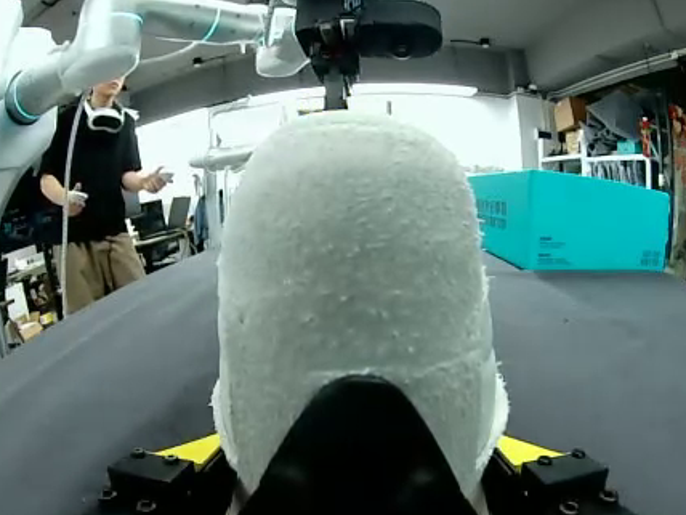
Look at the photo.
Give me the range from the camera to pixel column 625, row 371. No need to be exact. 15 centimeters
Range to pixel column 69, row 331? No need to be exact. 31 centimeters
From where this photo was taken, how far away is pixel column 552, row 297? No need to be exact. 30 centimeters
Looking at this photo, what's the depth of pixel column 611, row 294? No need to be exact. 29 centimeters
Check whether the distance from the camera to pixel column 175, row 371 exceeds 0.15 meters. yes
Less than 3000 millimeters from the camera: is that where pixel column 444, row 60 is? no
